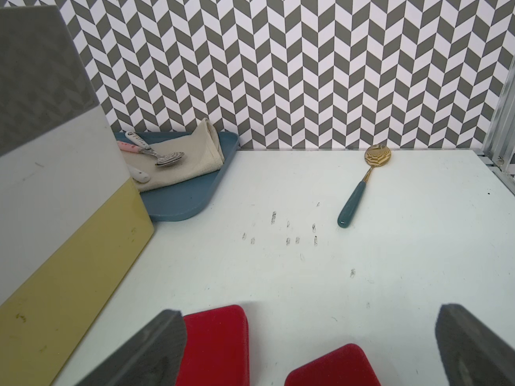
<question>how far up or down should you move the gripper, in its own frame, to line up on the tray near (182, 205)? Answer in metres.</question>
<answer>The gripper should go 0.11 metres down.</answer>
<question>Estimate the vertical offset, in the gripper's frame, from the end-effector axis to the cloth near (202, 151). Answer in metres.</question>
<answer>It's 0.08 metres down in the gripper's frame.</answer>
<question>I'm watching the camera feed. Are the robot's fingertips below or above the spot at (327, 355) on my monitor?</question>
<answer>In the camera image, the robot's fingertips are above the spot at (327, 355).</answer>
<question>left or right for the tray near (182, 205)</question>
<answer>Left.</answer>
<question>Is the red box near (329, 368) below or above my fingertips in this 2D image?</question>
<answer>In the 2D image, the red box near (329, 368) is below the fingertips.</answer>
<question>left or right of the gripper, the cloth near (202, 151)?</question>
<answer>Left.</answer>
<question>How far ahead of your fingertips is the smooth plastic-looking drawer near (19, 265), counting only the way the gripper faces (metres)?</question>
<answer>0.06 metres.</answer>
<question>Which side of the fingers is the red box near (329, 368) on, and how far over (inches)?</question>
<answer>Right 1 inch.</answer>
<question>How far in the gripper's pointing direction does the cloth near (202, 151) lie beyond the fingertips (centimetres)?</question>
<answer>33 centimetres.</answer>
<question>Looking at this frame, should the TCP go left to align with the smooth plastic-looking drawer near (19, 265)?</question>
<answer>Yes.</answer>
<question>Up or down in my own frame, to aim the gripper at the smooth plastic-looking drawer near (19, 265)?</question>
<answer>Shift down.</answer>
